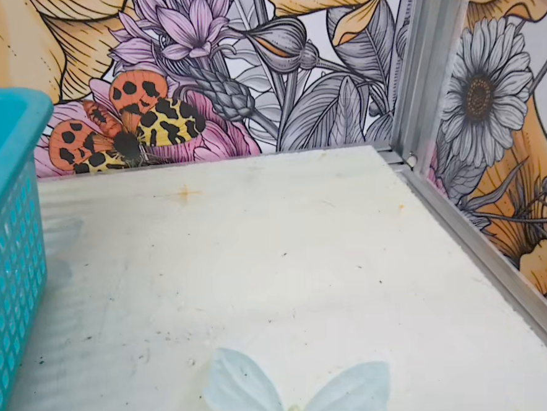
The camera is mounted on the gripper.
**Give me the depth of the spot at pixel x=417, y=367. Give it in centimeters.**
approx. 22.4 cm

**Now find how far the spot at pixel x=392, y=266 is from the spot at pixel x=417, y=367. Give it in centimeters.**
approx. 8.5 cm

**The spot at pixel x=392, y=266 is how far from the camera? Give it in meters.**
approx. 0.296 m

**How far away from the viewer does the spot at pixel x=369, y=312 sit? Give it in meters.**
approx. 0.261 m

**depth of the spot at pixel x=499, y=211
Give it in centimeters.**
approx. 38.9 cm

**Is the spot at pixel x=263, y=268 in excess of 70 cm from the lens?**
no

